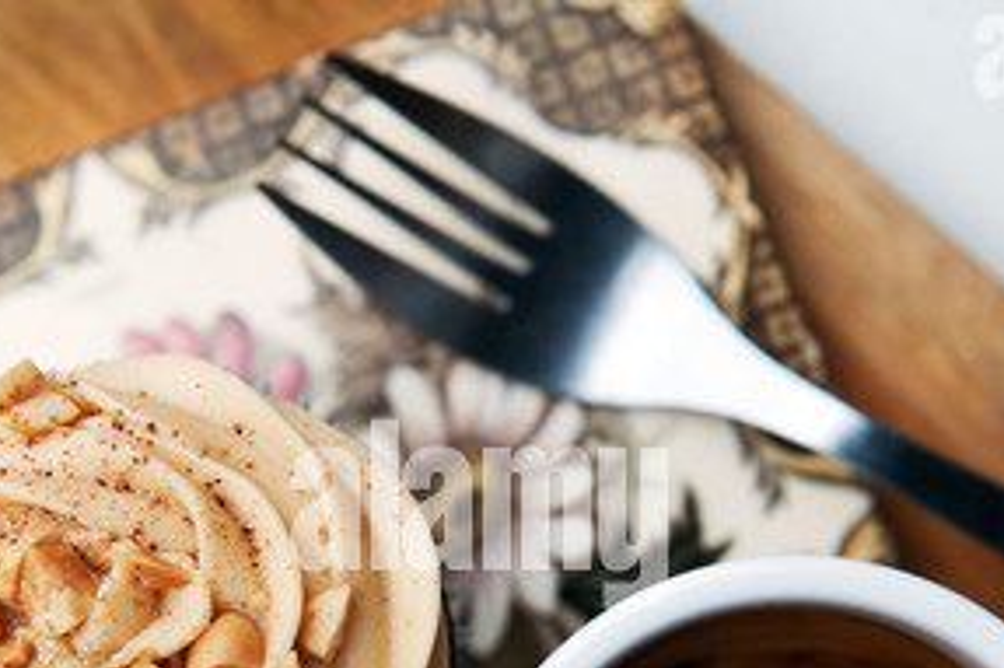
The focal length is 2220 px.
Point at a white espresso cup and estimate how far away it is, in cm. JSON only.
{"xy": [883, 606], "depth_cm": 20.5}
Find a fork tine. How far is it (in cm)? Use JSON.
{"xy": [477, 141], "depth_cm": 26.8}
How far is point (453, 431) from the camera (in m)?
0.268
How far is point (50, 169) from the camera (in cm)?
27.3
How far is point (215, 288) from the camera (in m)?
0.271
